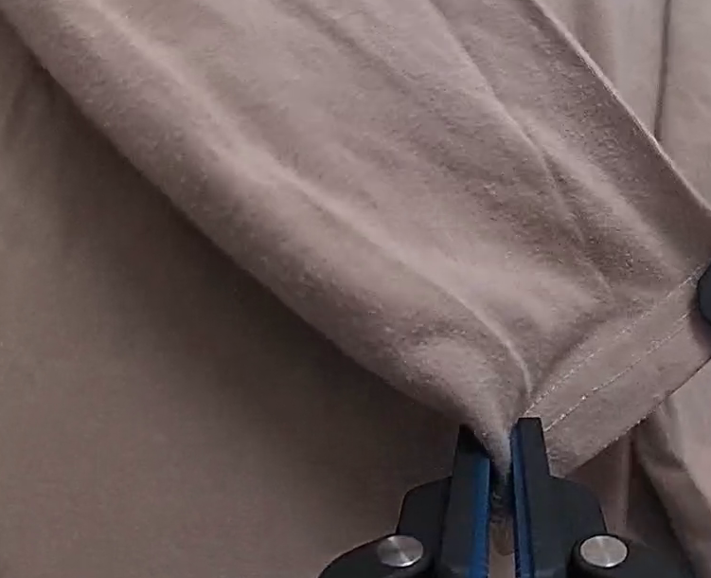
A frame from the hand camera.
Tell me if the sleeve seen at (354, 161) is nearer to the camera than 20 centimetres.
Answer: Yes.
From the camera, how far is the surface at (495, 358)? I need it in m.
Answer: The camera is 0.124 metres from the surface at (495, 358).
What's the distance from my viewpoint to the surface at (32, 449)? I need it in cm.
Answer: That's 11.0 centimetres.
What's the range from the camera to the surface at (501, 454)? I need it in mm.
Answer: Estimated at 110 millimetres.
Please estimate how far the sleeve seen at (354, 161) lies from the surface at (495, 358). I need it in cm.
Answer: Approximately 5.4 centimetres.
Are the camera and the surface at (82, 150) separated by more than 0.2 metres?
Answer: No.
